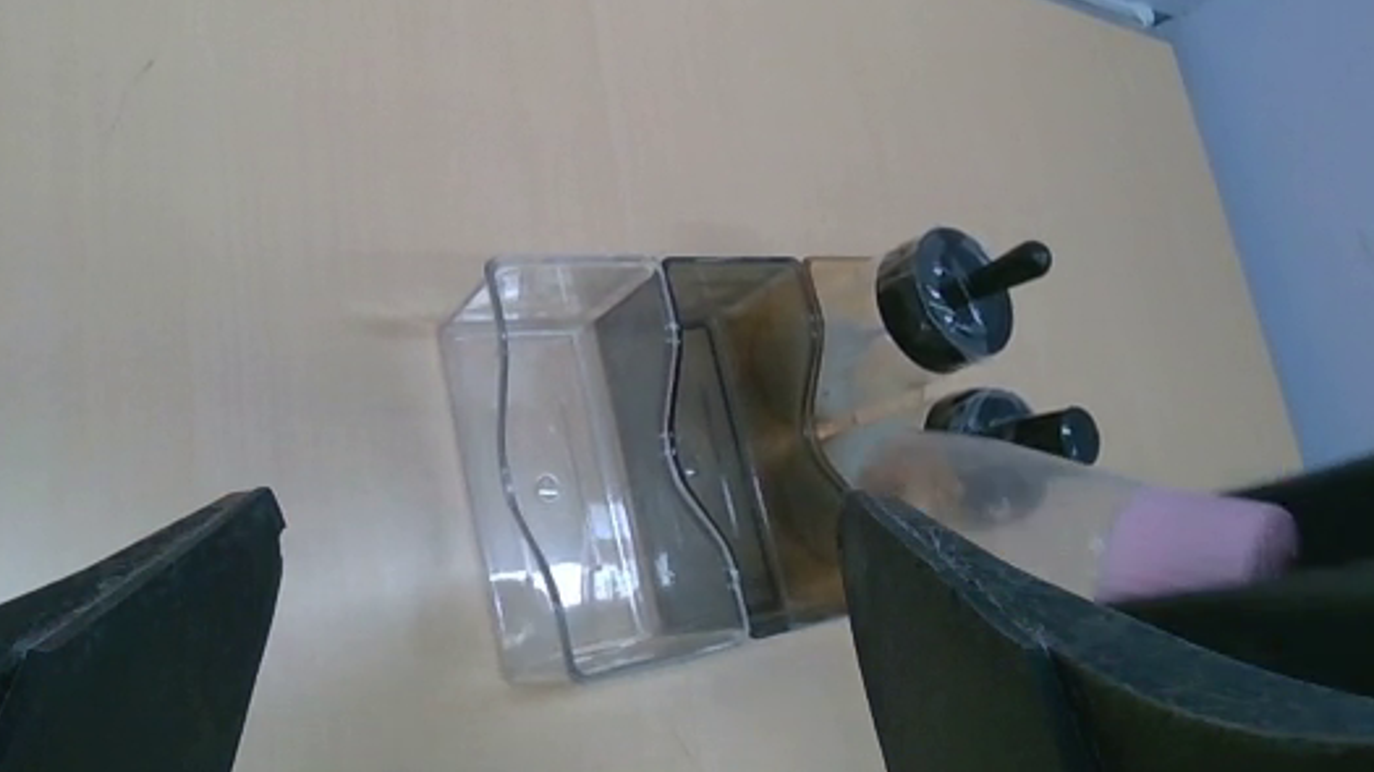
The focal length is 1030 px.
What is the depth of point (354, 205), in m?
0.436
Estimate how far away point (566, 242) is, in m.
0.487
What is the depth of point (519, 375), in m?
0.453
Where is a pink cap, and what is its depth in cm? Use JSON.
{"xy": [1176, 540], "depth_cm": 24.2}
